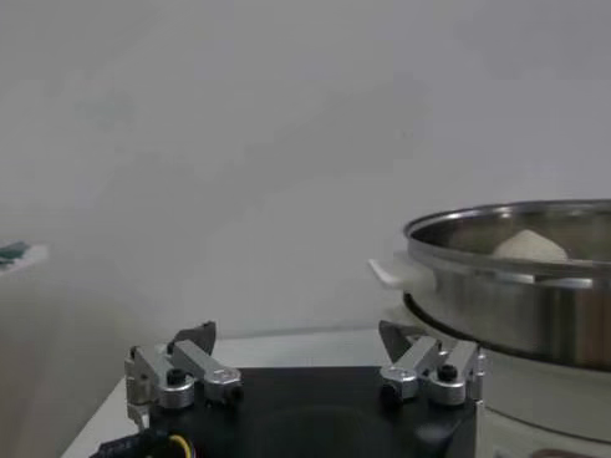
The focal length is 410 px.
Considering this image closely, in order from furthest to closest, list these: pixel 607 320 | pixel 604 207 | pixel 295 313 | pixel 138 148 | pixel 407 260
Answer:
pixel 295 313 → pixel 138 148 → pixel 604 207 → pixel 407 260 → pixel 607 320

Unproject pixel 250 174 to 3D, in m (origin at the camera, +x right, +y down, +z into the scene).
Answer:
(-0.090, -0.088, 0.662)

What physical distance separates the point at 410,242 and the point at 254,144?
350 mm

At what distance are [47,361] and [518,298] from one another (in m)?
0.75

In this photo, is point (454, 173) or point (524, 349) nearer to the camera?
point (524, 349)

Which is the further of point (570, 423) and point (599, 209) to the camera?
point (599, 209)

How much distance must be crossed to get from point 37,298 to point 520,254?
2.397 ft

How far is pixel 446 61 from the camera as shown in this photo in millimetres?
650

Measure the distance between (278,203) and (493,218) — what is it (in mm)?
319

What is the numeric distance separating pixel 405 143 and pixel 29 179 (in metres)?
0.61

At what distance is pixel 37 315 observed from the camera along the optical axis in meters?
0.68

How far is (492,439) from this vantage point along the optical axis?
0.34 metres

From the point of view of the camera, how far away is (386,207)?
0.69 metres

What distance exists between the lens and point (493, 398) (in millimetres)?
328

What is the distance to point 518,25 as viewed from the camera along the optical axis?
2.122 ft

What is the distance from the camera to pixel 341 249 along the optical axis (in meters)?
0.70

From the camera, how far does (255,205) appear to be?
0.67 metres

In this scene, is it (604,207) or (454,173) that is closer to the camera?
(604,207)

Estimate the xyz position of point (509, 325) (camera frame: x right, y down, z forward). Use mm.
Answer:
(148, 70, 305)

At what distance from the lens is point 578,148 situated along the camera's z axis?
0.68 m

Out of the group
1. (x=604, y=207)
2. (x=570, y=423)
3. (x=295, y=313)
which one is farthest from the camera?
(x=295, y=313)

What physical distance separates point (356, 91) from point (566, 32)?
33.2cm

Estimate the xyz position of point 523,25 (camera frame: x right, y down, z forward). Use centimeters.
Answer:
(33.2, -31.1, 64.7)
